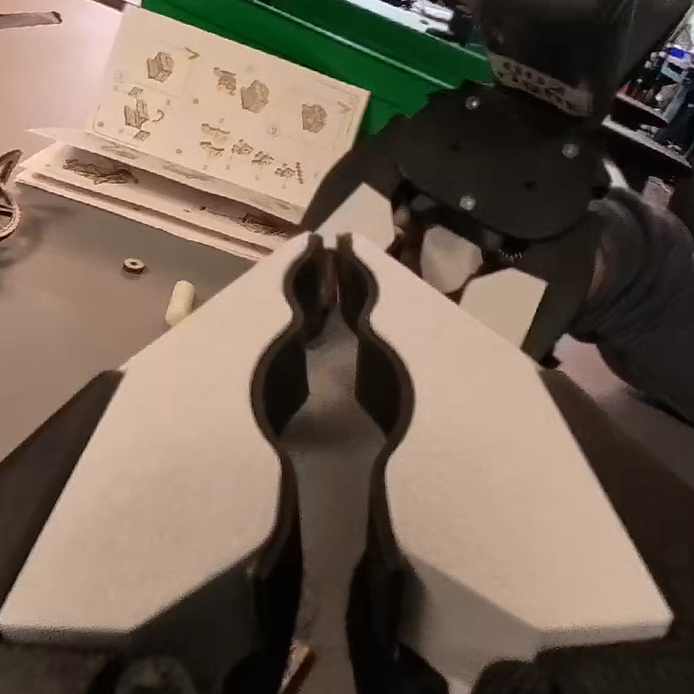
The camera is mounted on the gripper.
What is the depth value of the surface at (304, 630)?
Answer:
20.1cm
The surface at (301, 1) is further than the surface at (117, 378) by how much?
Answer:
53.5cm
the depth at the surface at (68, 108)?
Answer:
45.7cm
Can you measure the surface at (304, 630) to the surface at (68, 108)?
Answer:
39.5cm
What depth would a depth sensor at the camera report for the surface at (240, 319)?
Answer:
10.6cm
Camera-to-surface at (69, 666) range?
Answer:
6.3cm
The surface at (303, 99) is how far from the camera?
Answer:
43.5cm
